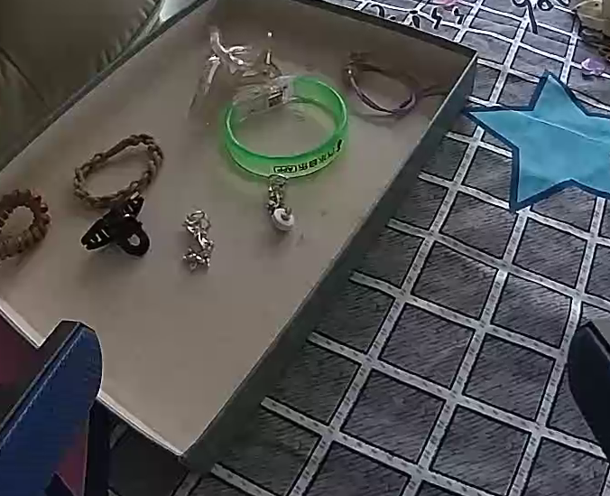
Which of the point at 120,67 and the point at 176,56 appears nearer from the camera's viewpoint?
the point at 120,67

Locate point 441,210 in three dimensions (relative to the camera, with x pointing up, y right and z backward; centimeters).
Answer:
(2.0, 7.6, -30.3)

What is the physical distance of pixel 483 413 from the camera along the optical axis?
0.239 metres

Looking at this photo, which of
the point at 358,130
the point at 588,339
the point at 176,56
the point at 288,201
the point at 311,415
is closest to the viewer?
the point at 588,339

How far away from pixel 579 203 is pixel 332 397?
0.181 meters

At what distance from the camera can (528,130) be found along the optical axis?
333mm

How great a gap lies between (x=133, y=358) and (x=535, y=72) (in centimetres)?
32.4

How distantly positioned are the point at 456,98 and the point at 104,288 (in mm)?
231

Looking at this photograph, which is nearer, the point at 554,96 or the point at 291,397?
the point at 291,397

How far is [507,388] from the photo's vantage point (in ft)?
0.800

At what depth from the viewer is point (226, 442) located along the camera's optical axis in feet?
0.771

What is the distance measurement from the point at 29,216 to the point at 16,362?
0.314ft

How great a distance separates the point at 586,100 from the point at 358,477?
0.953ft

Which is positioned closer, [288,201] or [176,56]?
[288,201]

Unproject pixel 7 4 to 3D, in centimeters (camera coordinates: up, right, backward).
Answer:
(30.3, -39.8, -60.4)

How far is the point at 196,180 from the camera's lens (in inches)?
12.77

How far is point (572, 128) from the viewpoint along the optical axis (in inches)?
13.02

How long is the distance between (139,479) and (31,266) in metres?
0.142

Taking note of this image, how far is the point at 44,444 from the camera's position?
87mm

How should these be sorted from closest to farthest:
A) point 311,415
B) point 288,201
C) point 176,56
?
point 311,415, point 288,201, point 176,56

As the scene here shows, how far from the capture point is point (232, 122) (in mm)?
338

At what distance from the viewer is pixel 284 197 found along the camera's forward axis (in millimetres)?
313

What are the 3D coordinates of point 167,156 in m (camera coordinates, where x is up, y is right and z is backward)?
(0.055, -0.086, -0.336)
